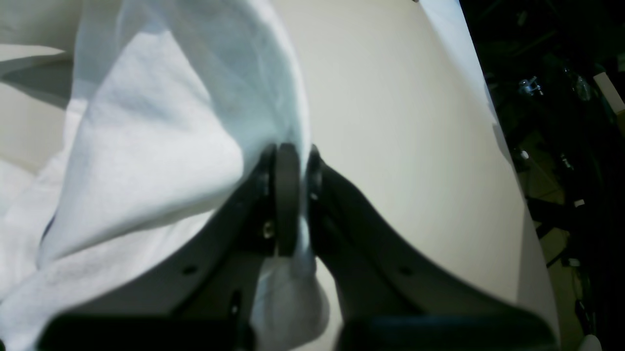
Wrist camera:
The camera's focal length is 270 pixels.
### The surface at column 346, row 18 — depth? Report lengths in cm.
36.5

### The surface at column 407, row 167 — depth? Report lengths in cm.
32.5

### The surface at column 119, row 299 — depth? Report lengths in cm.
4.9

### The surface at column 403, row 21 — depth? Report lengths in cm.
44.9

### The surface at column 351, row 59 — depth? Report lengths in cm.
34.1

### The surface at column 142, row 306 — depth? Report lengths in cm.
4.8

